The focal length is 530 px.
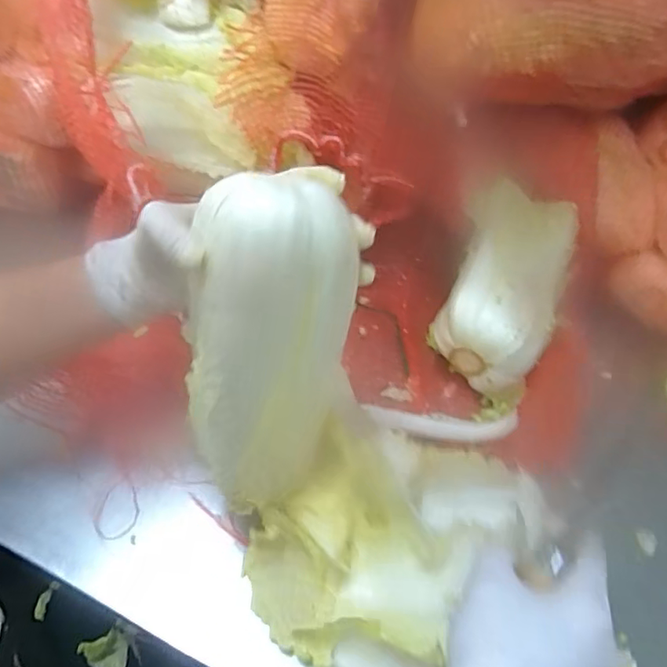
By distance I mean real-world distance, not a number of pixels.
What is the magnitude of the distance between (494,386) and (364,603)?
0.219 m

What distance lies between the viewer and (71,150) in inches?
23.87

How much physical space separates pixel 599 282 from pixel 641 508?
23.9 cm

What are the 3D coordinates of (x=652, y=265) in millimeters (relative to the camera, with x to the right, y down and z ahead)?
(340, -72, 565)

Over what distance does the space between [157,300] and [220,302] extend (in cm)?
8.9

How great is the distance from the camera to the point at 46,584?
43.2 centimetres

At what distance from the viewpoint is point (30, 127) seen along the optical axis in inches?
21.68

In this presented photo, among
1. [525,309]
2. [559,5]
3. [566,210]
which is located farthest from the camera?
[566,210]

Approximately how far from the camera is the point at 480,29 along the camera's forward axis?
40.2 cm

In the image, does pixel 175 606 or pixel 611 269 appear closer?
pixel 175 606

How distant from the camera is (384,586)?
1.197ft

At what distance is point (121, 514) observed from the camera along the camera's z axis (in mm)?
398

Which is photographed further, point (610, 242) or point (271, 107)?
point (610, 242)

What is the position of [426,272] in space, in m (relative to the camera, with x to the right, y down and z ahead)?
(0.103, -0.067, 0.587)

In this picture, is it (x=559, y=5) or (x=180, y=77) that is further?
(x=180, y=77)

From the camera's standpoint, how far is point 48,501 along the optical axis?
0.401 m

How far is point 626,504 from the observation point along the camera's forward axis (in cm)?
45.3

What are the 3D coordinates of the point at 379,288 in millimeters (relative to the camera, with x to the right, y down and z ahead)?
(52, -51, 601)

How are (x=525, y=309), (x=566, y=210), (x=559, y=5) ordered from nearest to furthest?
(x=559, y=5), (x=525, y=309), (x=566, y=210)

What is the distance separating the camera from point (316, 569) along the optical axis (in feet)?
1.220

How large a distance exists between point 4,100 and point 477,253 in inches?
19.55

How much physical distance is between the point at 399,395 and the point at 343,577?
0.590ft

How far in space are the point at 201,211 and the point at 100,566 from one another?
0.869ft
